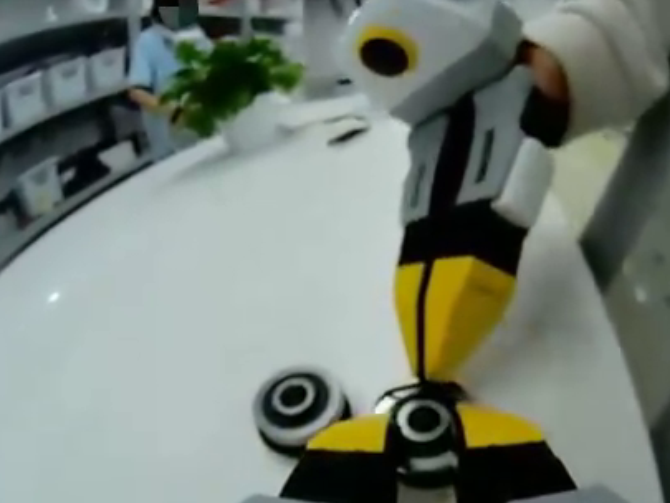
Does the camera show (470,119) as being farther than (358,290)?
No

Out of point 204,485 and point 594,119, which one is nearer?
point 204,485

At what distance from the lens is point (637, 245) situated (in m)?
0.177

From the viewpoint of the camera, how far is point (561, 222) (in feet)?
0.808

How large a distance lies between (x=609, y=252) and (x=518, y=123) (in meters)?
0.170

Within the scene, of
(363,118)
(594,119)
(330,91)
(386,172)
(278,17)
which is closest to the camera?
(594,119)

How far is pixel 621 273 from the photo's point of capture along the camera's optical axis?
18.8 centimetres

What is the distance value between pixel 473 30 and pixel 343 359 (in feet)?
0.555

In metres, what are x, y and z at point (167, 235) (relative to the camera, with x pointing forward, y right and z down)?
(0.425, -0.222, -0.020)

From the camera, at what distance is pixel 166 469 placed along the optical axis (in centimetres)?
13.8

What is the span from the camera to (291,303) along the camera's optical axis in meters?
0.238

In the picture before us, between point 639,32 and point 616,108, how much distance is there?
2.44 inches

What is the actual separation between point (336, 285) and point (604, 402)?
0.594 feet

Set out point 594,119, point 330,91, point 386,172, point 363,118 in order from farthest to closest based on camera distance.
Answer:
1. point 330,91
2. point 363,118
3. point 386,172
4. point 594,119

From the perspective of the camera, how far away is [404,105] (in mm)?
162

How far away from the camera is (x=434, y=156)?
16.0 cm

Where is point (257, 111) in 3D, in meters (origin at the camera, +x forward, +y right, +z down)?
(0.767, -0.194, -0.320)

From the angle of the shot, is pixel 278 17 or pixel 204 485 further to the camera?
pixel 278 17

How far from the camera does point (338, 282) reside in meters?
0.248

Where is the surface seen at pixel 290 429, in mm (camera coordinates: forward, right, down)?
(130, -21, 71)

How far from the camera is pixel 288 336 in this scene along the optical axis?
0.686 ft

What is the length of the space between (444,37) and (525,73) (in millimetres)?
37

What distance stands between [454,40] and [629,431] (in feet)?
0.594
